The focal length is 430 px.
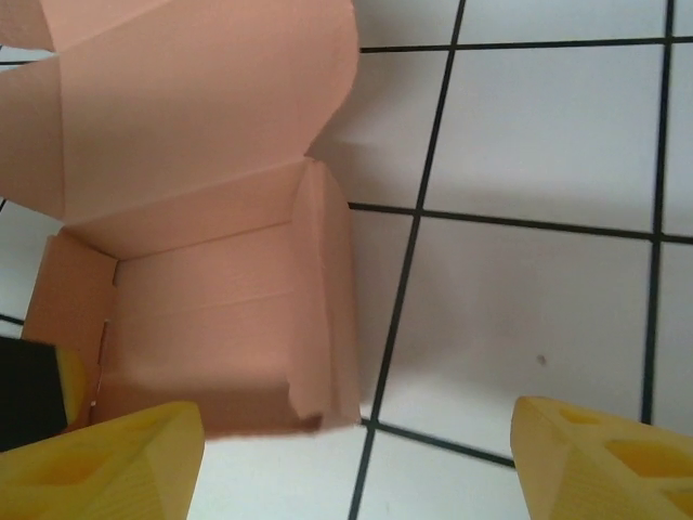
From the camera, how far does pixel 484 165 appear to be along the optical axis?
0.206 meters

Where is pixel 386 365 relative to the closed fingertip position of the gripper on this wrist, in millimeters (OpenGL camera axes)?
(16, -10, -97)

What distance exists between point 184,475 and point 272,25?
17.4cm

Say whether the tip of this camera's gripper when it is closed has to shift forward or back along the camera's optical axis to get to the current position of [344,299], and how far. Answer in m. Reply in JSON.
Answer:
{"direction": "forward", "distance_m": 0.089}

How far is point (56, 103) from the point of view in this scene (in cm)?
22.7

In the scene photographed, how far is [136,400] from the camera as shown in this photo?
21.9 centimetres

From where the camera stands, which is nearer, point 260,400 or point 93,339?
point 260,400

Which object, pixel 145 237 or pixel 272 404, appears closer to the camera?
pixel 272 404

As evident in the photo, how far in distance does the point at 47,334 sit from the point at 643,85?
30.8cm

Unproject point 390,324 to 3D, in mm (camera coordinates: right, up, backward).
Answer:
(20, -27, -195)

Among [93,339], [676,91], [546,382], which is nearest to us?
[546,382]

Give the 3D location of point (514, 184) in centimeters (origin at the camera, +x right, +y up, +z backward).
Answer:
(7.9, 3.7, -19.9)

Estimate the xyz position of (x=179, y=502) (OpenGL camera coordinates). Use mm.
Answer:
(-33, -47, -83)

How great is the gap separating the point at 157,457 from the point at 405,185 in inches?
6.73

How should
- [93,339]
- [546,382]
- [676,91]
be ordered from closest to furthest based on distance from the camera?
[546,382] < [676,91] < [93,339]

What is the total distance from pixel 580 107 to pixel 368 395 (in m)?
0.167

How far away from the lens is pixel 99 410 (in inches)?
8.79

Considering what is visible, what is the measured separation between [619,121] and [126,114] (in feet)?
0.780

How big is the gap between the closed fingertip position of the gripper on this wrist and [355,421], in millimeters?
93

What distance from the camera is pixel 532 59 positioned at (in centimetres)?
21.7

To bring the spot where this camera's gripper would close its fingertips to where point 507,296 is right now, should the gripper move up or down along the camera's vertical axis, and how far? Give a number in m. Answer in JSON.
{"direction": "up", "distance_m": 0.021}

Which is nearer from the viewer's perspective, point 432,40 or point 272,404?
point 272,404

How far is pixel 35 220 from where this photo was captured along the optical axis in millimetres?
290

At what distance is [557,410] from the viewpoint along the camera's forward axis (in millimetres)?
81

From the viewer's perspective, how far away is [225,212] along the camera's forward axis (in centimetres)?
21.4

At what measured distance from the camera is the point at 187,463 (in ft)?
0.286

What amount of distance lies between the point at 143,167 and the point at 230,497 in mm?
162
